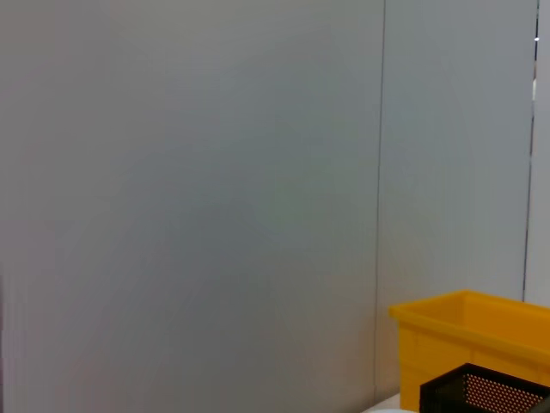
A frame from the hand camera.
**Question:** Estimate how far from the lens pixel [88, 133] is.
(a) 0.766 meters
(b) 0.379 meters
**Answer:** (b)

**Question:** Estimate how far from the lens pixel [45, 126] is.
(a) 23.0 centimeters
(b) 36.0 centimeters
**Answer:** (b)

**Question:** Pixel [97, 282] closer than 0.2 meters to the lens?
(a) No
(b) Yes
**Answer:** (a)

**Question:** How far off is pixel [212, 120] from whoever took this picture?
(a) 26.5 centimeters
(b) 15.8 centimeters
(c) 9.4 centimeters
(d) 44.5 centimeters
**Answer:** (d)

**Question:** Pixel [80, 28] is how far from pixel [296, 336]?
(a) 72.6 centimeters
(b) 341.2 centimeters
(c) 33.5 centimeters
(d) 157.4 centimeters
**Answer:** (c)

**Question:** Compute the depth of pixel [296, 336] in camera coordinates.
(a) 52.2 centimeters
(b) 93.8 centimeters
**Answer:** (a)

